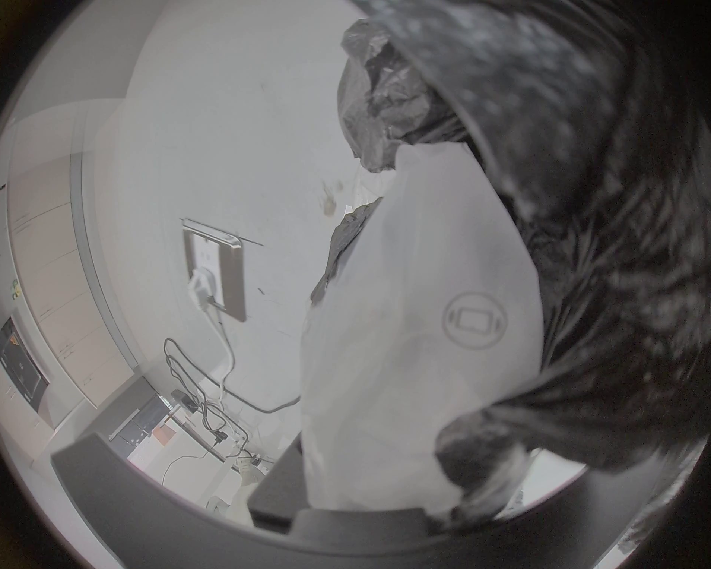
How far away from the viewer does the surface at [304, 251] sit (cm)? 17.0
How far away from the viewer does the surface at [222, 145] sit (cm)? 14.5
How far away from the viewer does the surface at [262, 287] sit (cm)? 20.2
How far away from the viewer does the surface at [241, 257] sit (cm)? 19.3
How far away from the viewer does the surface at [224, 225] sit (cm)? 18.3
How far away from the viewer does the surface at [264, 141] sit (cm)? 13.6
